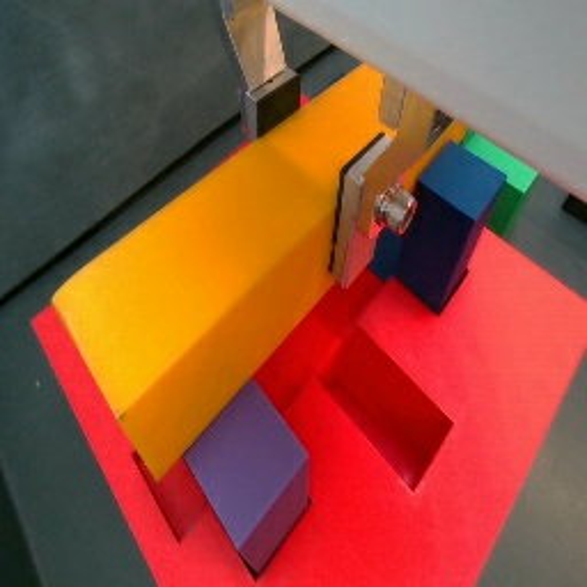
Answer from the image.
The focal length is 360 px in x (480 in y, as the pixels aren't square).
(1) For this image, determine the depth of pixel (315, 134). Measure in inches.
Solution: 5.3 in
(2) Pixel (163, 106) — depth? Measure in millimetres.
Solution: 331 mm
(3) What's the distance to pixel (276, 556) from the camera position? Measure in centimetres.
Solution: 15.3 cm
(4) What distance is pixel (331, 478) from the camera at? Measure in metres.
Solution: 0.166 m
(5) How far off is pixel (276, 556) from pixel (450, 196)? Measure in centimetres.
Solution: 14.2 cm
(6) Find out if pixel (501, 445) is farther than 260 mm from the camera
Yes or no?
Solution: No
